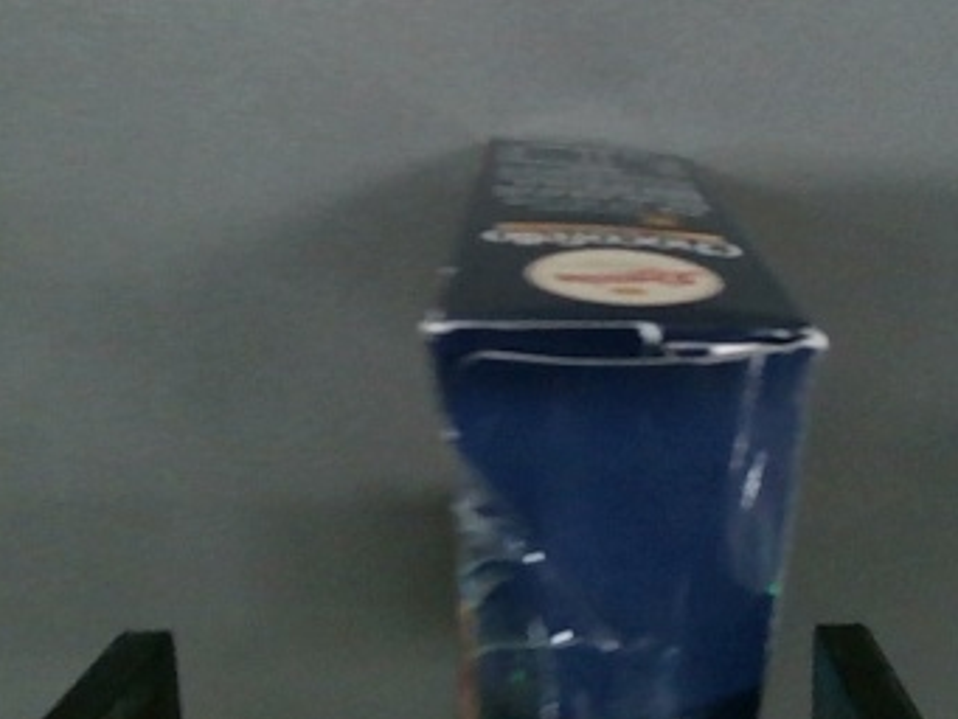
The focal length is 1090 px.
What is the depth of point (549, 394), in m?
0.105
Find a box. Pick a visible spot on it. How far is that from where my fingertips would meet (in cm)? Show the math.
Where the fingertips would meet: at (486, 630), depth: about 16.3 cm
Box: at (625, 358), depth: about 10.5 cm
Forward = object depth - fingertip depth = 10.5 - 16.3 = -5.8 cm
Right of the fingertips: about 1.8 cm
Down from the fingertips: about -4.5 cm
Distance = sqrt(forward^2 + right^2 + down^2) = sqrt((-5.8)^2 + 1.8^2 + (-4.5)^2) = 7.6 cm
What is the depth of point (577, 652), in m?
0.111
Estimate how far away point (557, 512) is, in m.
0.108
